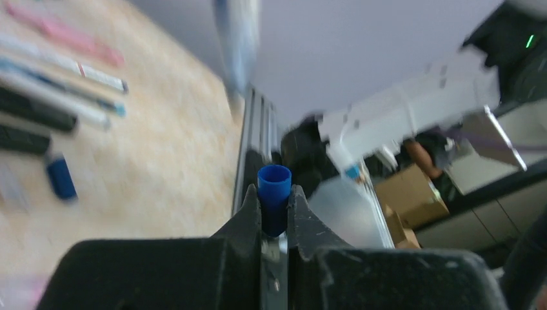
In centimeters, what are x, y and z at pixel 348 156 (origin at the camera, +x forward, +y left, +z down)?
(35.2, -8.8, 0.2)

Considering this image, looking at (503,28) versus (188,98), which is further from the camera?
(188,98)

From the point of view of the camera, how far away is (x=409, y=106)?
1.041ft

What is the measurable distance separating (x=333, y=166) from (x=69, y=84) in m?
0.32

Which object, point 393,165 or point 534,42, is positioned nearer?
point 534,42

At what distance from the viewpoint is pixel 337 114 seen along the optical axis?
370 millimetres

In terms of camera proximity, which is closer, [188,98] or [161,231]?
[161,231]

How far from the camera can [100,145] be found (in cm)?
29.2

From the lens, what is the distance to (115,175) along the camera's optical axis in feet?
0.94

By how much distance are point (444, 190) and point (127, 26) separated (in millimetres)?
4600

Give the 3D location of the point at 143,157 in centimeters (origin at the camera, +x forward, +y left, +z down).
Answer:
(32.6, 15.8, 0.3)

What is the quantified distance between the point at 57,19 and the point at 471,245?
16.408 ft

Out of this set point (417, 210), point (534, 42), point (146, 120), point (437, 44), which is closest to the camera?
point (534, 42)

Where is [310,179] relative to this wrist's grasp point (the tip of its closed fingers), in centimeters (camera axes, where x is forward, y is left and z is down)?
(20.5, -4.1, 1.2)

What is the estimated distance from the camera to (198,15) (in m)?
0.55

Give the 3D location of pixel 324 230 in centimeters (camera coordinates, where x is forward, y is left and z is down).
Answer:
(8.8, -1.5, 2.4)

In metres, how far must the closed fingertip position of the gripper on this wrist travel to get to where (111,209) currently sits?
0.20

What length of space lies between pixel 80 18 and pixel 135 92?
121mm

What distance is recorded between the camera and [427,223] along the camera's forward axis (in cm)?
406.2

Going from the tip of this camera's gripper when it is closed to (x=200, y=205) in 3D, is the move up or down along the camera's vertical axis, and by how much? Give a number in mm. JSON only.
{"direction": "down", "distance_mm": 44}

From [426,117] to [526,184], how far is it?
443.4 cm

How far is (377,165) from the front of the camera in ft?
4.89

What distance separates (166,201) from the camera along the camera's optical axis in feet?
1.04

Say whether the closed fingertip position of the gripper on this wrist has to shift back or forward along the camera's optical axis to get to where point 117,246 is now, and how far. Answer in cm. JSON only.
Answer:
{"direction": "back", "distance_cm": 11.4}

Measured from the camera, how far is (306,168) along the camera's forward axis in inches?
13.96

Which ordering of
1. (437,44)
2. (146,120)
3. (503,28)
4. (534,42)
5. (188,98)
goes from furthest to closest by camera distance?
(437,44), (188,98), (146,120), (503,28), (534,42)

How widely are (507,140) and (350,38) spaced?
0.56m
